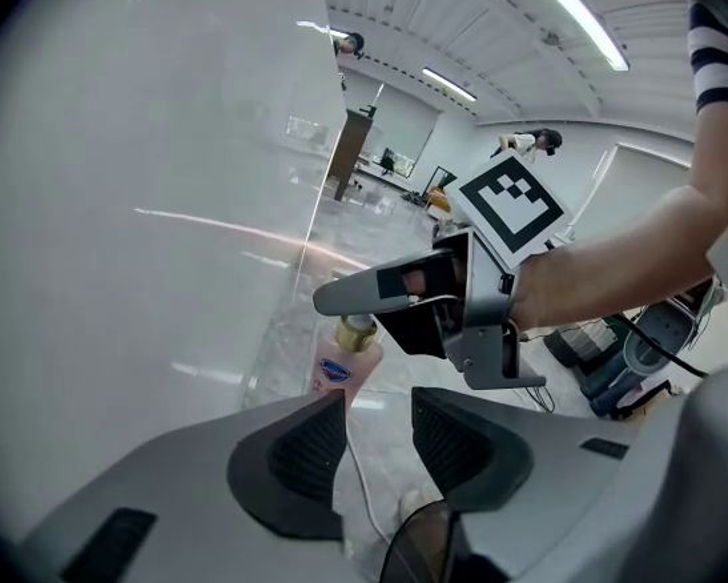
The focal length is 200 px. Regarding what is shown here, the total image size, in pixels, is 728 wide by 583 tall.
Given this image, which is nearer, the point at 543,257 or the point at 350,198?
the point at 543,257

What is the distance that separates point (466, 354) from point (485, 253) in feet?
0.223

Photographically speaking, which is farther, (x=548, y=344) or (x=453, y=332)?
(x=548, y=344)

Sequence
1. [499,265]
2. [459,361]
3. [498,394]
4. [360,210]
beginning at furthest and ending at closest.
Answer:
[360,210] → [498,394] → [459,361] → [499,265]

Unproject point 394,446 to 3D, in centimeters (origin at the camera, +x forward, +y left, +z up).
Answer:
(35.4, -5.9, -32.4)

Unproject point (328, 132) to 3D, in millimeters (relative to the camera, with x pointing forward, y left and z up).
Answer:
(427, 96, 398)

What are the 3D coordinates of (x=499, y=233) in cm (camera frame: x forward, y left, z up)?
(9.6, -7.6, 3.3)

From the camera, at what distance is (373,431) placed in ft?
1.211

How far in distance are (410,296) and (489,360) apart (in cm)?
6.9

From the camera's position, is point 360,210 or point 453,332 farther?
point 360,210

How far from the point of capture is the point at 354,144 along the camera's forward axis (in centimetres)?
137.9

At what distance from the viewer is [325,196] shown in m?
1.629

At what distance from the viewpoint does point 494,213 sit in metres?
0.098

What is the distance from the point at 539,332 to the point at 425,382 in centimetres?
132.1

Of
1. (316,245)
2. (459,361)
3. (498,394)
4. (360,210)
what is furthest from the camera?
(360,210)

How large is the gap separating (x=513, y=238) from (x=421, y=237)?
1758 mm

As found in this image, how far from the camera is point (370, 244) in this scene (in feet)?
3.758

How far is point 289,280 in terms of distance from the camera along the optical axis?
656 millimetres

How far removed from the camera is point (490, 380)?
0.115m

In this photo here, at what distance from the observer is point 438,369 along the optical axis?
0.575 metres

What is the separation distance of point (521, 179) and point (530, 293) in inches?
3.02

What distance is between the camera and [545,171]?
2033 mm

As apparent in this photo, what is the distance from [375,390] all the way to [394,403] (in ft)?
0.180
